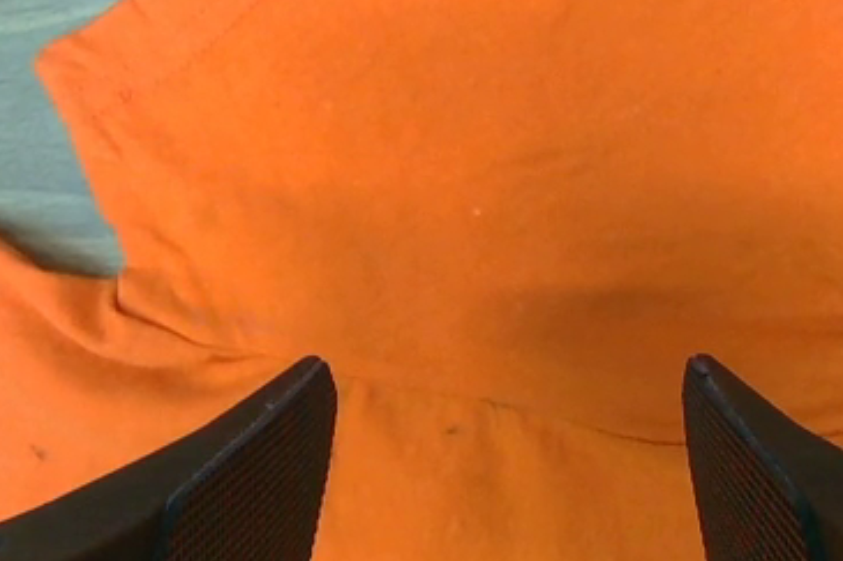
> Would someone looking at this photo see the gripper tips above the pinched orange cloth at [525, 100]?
No
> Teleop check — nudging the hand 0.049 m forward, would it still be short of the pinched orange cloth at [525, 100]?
Yes
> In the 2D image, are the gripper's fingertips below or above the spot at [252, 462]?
Above
